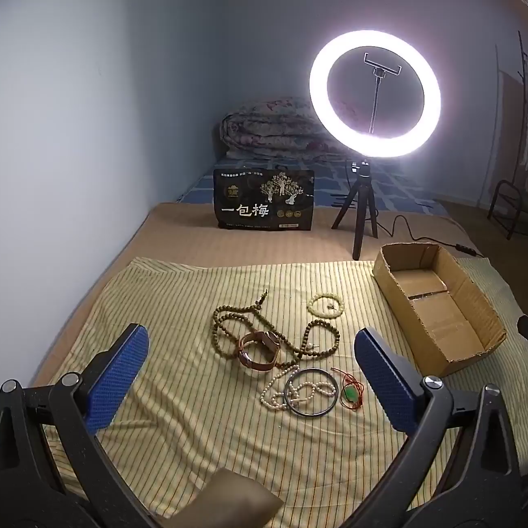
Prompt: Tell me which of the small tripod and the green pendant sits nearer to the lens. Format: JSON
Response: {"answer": "green pendant"}

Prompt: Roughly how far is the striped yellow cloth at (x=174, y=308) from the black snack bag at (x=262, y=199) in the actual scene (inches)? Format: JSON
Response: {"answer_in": 12.4}

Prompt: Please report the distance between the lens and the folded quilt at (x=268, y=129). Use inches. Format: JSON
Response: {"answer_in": 43.7}

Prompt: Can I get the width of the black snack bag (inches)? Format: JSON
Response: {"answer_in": 5.7}

